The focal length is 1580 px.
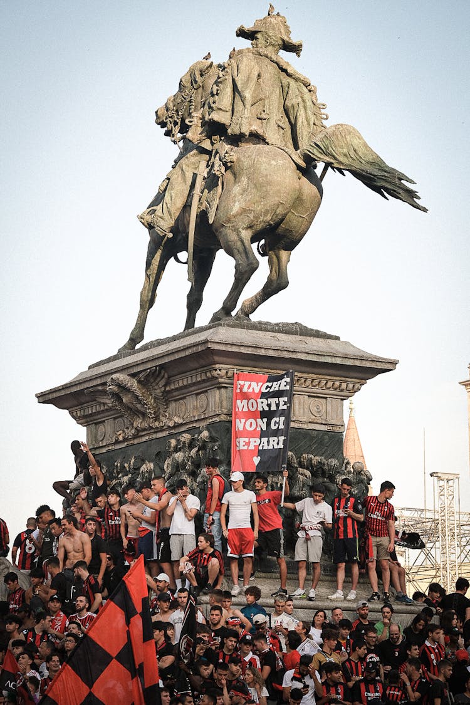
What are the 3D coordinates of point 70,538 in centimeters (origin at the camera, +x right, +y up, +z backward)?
(-208, -236, -1995)

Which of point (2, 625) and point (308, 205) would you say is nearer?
point (2, 625)

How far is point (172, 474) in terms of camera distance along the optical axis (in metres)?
21.6

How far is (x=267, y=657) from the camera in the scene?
56.4ft

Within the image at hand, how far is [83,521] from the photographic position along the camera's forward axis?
70.3 feet

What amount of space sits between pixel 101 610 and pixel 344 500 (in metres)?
7.71

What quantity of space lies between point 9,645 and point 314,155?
874 centimetres

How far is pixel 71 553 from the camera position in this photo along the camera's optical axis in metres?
19.9

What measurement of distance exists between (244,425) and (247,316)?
2.48 meters

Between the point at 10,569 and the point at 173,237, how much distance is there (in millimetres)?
5980

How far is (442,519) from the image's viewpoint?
58.3m

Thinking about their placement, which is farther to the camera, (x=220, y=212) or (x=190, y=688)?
(x=220, y=212)

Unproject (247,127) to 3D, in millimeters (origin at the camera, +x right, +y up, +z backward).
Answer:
(177, 3255, -22797)

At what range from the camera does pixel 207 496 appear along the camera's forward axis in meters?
20.3

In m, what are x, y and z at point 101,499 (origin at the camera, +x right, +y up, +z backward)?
(-1.83, -2.03, -21.67)

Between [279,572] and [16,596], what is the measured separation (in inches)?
138

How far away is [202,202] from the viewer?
23.0 m

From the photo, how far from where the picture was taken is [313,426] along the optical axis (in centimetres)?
2209

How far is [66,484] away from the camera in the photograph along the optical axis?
2375 centimetres

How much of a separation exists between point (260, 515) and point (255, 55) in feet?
23.5

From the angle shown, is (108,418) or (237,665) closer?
(237,665)
